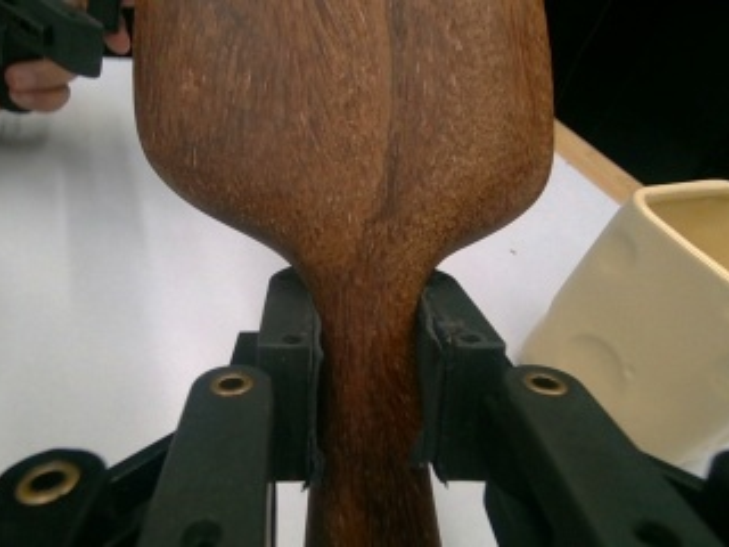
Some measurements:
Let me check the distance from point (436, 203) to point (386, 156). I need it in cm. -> around 1.1 centimetres
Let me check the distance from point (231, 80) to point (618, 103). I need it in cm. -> around 164.5 centimetres
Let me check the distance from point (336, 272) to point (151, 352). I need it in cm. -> around 18.2 centimetres
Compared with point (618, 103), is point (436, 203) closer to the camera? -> yep
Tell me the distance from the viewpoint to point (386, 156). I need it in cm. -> around 7.5 centimetres
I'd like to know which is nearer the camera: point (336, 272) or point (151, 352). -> point (336, 272)
